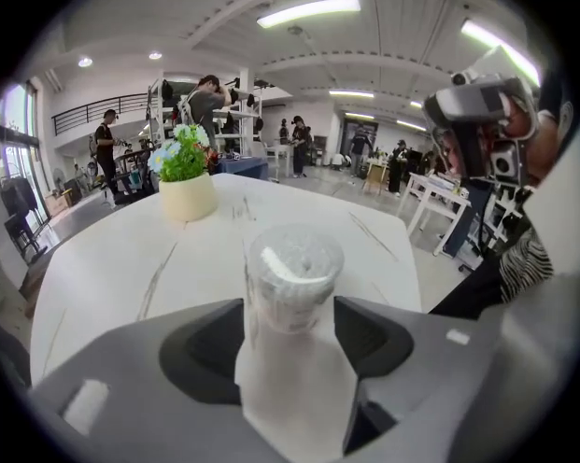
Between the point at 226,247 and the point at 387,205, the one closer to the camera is the point at 226,247.
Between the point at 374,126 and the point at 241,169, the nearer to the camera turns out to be the point at 241,169.
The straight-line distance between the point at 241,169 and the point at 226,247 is 1.8 m.
